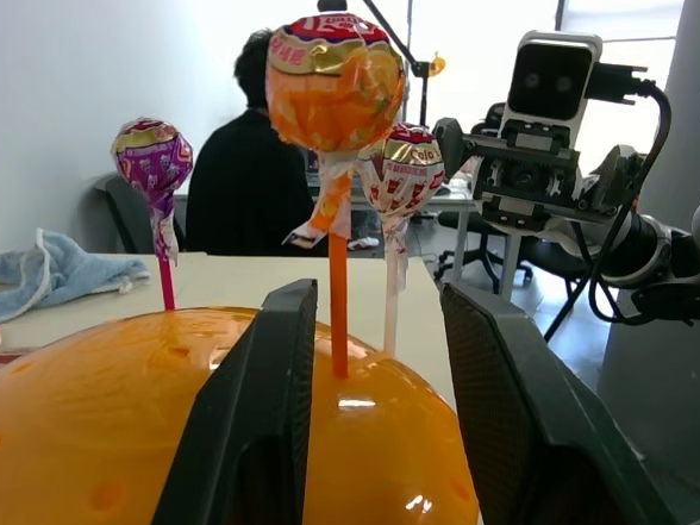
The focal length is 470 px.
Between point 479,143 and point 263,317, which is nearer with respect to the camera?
point 263,317

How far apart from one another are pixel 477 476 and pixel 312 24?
0.354 feet

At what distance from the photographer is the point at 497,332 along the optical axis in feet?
0.249

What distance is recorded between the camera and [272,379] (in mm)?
68

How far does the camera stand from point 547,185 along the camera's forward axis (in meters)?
0.293

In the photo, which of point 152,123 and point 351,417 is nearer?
point 351,417

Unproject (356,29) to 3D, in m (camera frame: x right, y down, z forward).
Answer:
(0.001, -0.056, 0.112)

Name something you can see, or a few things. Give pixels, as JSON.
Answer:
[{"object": "orange stick", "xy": [339, 319]}, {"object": "person", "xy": [244, 158]}]

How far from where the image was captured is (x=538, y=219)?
12.14 inches

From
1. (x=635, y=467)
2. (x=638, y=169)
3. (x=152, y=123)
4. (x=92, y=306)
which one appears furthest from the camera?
(x=92, y=306)

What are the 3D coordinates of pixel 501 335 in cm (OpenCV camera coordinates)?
(2.4, 1.2, 7.5)

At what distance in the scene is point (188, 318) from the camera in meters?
0.138

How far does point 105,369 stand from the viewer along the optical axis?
110mm

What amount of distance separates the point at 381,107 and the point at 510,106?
0.204 metres

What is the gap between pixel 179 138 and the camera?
18.2cm

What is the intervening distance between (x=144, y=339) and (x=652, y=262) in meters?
0.392

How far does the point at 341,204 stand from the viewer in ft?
0.407
